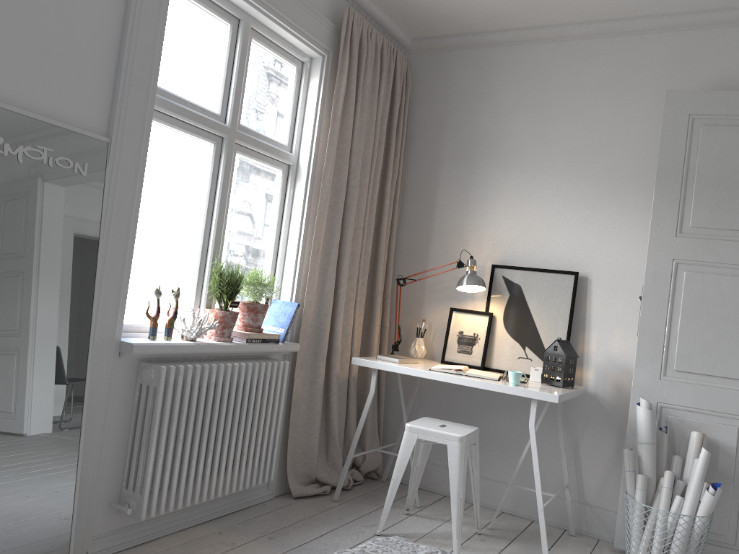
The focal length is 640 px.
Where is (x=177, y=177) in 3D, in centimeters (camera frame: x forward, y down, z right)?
(278, -42, -83)

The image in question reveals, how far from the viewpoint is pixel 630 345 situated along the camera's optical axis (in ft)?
11.1

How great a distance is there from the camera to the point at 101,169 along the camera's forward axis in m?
2.27

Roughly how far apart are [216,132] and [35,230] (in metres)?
1.04

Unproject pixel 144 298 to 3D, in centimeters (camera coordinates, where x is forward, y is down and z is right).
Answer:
(268, 10, -94)

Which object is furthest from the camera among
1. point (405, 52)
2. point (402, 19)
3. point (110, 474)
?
point (405, 52)

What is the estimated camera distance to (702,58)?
3351 millimetres

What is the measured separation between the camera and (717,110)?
3.18 m

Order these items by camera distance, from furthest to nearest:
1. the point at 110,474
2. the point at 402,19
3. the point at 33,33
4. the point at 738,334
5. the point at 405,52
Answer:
the point at 405,52 → the point at 402,19 → the point at 738,334 → the point at 110,474 → the point at 33,33

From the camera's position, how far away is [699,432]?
310 centimetres

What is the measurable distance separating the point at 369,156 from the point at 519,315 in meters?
1.25

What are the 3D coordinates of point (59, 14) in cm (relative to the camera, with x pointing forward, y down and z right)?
(211, -86, -102)

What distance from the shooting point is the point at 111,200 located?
91.5 inches

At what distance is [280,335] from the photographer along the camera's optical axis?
3172 mm

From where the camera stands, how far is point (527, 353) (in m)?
3.57

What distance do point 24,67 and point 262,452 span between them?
1930 millimetres

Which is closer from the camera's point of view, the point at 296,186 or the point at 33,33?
the point at 33,33

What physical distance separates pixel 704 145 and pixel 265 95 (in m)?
2.21

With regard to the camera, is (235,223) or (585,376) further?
(585,376)

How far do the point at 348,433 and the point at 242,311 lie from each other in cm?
109

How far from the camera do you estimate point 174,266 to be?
110 inches

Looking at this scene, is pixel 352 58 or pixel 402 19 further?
pixel 402 19

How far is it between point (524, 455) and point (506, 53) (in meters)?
2.35
